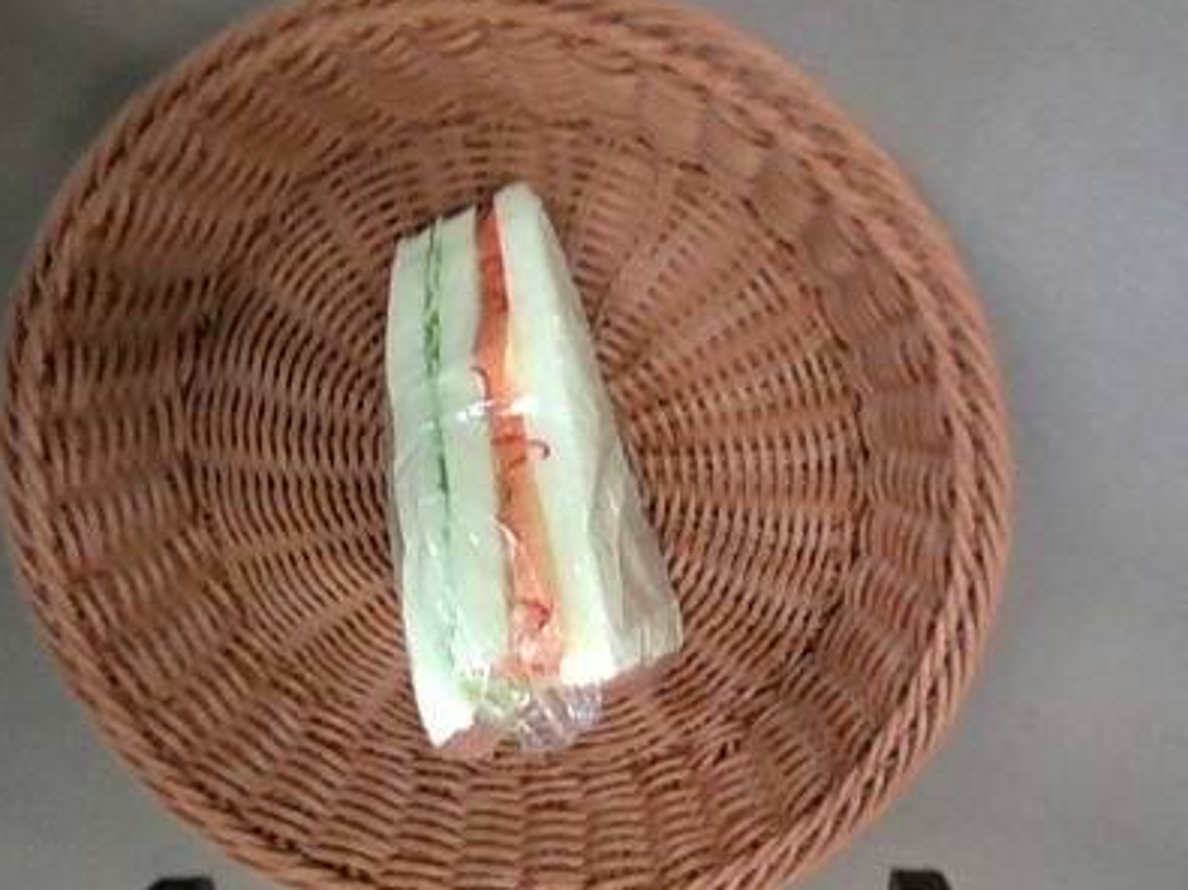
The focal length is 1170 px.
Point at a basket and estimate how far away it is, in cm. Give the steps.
Pixel: (789, 335)
Edge pixels: (139, 94), (865, 819)
Span in the image = √((865 − 139)² + (819 − 94)²) = 1026 px
Real span ≈ 28.8 cm
Depth = focal length × real span ÷ span in the image = 1170 × 28.8 ÷ 1026 = 32.8 cm
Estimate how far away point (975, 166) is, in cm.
35.8
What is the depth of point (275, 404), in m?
0.370
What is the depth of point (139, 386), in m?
0.359
